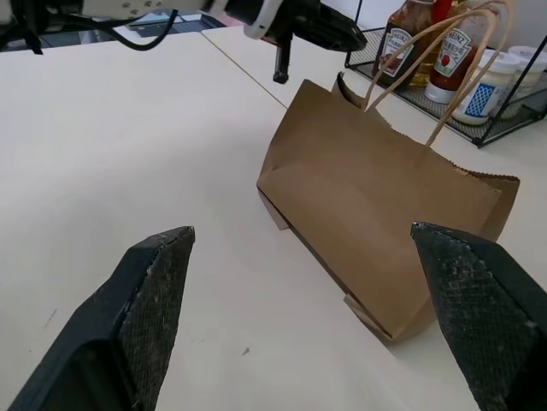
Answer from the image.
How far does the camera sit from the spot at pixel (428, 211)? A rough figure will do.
About 9 in
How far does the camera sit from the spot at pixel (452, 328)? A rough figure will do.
About 3 in
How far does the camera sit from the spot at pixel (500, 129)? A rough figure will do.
About 20 in
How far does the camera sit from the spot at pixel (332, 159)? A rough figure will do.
About 12 in
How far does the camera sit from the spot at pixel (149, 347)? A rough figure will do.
About 3 in
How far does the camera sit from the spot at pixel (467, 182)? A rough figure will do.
About 8 in
